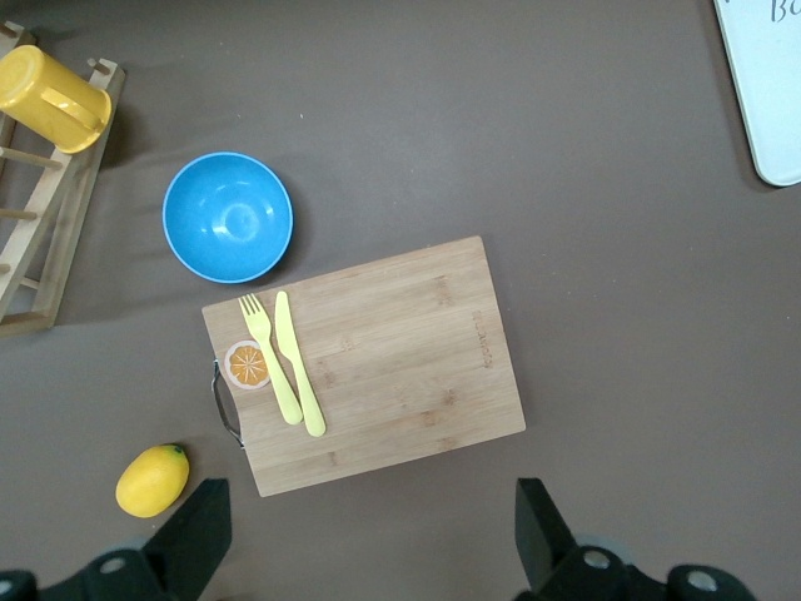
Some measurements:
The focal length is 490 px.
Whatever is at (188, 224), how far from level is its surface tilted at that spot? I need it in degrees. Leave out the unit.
45
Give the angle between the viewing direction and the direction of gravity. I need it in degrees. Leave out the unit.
5
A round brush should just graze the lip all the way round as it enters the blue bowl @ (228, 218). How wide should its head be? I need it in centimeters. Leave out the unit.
13
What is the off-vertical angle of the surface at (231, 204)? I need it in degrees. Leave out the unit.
78
